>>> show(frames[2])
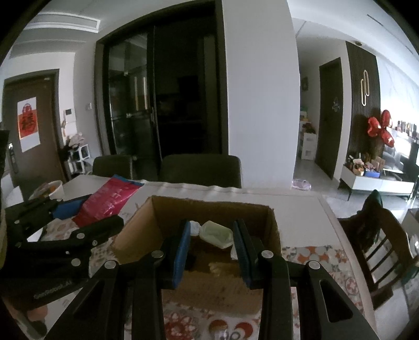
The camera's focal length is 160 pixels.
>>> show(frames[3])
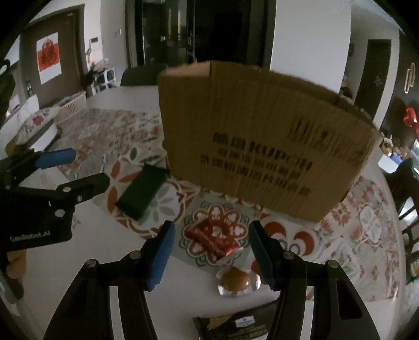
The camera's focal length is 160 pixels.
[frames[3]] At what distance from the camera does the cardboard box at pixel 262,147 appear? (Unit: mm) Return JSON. {"answer_mm": 143}
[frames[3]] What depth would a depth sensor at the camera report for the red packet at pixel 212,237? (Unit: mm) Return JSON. {"answer_mm": 159}
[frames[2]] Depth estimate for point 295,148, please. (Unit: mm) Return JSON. {"answer_mm": 1224}
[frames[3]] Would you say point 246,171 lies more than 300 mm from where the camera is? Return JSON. {"answer": false}
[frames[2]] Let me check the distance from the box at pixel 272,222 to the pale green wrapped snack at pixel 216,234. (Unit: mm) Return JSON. {"answer_mm": 143}
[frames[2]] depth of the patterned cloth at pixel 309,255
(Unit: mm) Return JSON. {"answer_mm": 309}
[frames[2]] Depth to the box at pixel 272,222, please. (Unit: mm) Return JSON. {"answer_mm": 234}
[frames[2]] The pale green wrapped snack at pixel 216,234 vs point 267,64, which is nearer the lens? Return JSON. {"answer": "pale green wrapped snack at pixel 216,234"}
